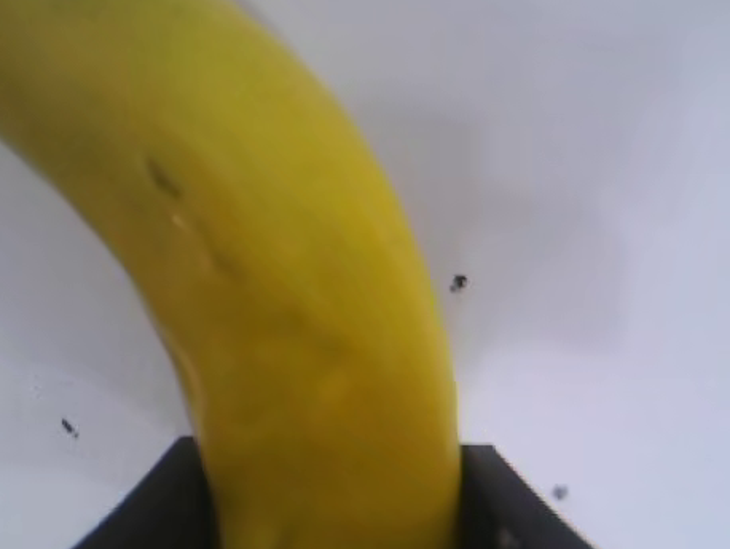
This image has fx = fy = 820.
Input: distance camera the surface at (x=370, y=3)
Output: 0.14 meters
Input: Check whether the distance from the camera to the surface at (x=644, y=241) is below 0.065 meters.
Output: no
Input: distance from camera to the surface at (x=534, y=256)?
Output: 0.15 meters
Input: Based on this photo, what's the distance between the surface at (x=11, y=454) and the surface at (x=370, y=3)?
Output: 0.10 meters
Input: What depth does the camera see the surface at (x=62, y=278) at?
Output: 0.14 meters
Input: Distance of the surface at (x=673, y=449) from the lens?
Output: 0.15 meters
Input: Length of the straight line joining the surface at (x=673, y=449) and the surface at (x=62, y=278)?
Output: 0.11 meters
